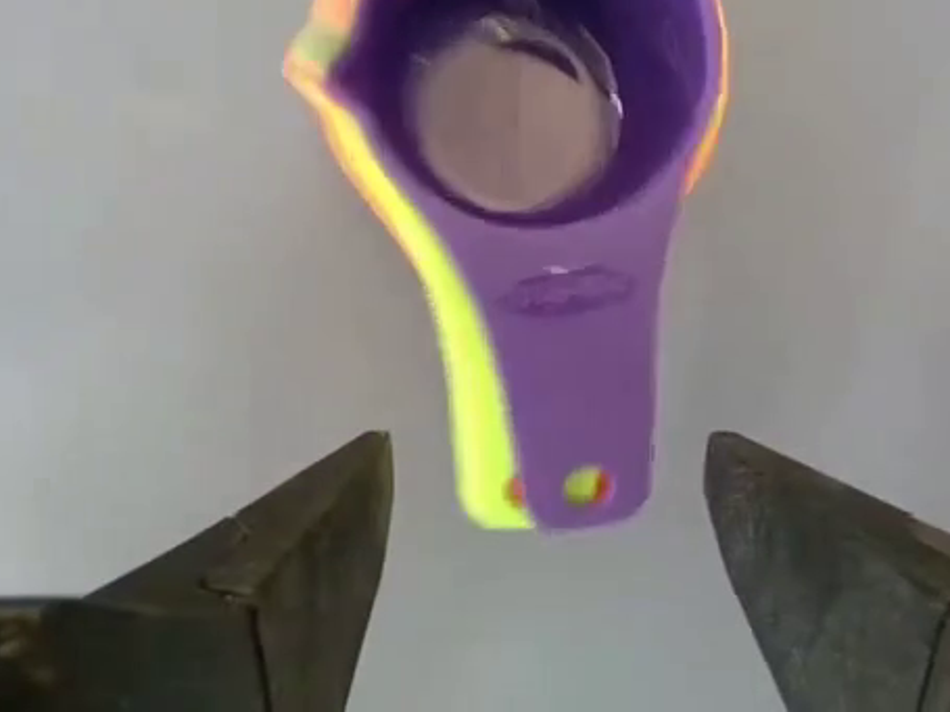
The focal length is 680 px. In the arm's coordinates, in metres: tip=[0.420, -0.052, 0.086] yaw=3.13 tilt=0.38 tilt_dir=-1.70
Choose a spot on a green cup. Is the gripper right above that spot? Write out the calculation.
Green cup: at (479, 410)
Where the gripper would land: (530, 438)
Offset right in the picture ≈ -0.011 m
Offset up in the picture ≈ 0.006 m
Picture right, in the arm's axes = (cos(yaw), sin(yaw)) = (cos(3.13), sin(3.13)) = (-1.000, 0.012)
Picture up, in the arm's axes = (-sin(yaw), cos(yaw)) = (-0.012, -1.000)
Move = offset right × picture right + offset up × picture up = -0.011 × (-1.000, 0.012) + 0.006 × (-0.012, -1.000) = (0.011, -0.006) m
Target = tip + move = (0.420, -0.052) + (0.011, -0.006) = (0.431, -0.058) m
Distance to move = √(0.011² + (-0.006)²) = 0.013 m
Lined up (within 0.02 m)? 0.013 < 0.02, so yes
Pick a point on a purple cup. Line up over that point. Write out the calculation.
Purple cup: at (516, 105)
Where the gripper would land: (530, 438)
Offset right in the picture ≈ 0.001 m
Offset up in the picture ≈ 0.091 m
Picture right, in the arm's axes = (cos(yaw), sin(yaw)) = (cos(3.13), sin(3.13)) = (-1.000, 0.012)
Picture up, in the arm's axes = (-sin(yaw), cos(yaw)) = (-0.012, -1.000)
Move = offset right × picture right + offset up × picture up = 0.001 × (-1.000, 0.012) + 0.091 × (-0.012, -1.000) = (-0.002, -0.091) m
Target = tip + move = (0.420, -0.052) + (-0.002, -0.091) = (0.418, -0.143) m
Distance to move = √((-0.002)² + (-0.091)²) = 0.091 m
Lined up before moving (within 0.02 m)? 0.091 ≥ 0.02, so no
